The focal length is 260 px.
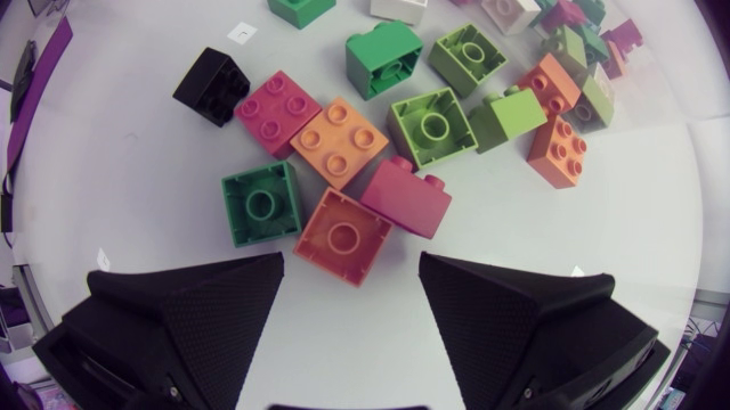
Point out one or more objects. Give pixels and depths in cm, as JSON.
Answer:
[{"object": "dark green brick", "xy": [261, 204], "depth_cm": 11.6}, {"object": "orange brick", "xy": [341, 237], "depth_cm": 10.6}, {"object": "pink brick", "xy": [406, 196], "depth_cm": 9.7}]

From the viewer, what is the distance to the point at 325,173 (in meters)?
0.109

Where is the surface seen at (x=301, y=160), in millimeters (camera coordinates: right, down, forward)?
(-27, -16, 129)

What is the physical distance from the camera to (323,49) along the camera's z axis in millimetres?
135

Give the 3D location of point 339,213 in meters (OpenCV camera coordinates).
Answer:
(-0.006, 0.009, 0.107)

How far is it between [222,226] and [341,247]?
0.224ft

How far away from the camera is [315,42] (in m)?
0.135

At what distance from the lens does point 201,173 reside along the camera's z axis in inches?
5.05

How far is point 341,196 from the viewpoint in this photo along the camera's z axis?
10.2cm

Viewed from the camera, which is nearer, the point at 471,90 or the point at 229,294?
the point at 229,294

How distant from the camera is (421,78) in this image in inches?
5.24

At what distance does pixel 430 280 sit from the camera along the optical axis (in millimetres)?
99

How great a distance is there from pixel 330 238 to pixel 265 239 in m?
0.027

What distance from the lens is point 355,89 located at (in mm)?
132

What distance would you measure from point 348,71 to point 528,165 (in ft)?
0.384

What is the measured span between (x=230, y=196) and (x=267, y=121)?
37 millimetres

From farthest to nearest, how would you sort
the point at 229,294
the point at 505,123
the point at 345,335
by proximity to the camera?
the point at 345,335
the point at 505,123
the point at 229,294

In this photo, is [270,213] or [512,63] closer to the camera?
[270,213]
